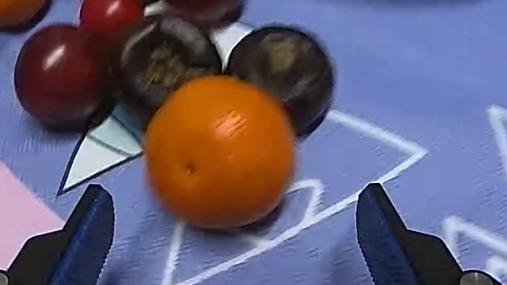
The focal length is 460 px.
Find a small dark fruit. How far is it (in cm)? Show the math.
Position in the image: (61, 76)
Edge pixels: (61, 24), (61, 129)
Apparent size = 129 - 24 = 105 px
Physical size ≈ 3.9 cm
Distance = focal length * physical size / apparent size = 460 * 3.9 / 105 = 17.1 cm
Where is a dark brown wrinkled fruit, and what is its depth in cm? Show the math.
Position in the image: (277, 59)
Edge pixels: (247, 36), (329, 106)
Apparent size = sqrt((329 - 247)^2 + (106 - 36)^2) = 108 px
Physical size ≈ 4.0 cm
Distance = focal length * physical size / apparent size = 460 * 4.0 / 108 = 17.0 cm
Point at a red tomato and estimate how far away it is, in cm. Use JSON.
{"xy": [111, 8], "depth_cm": 18.5}
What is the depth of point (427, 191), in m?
0.148
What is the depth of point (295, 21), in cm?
20.4
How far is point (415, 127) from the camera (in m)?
0.165
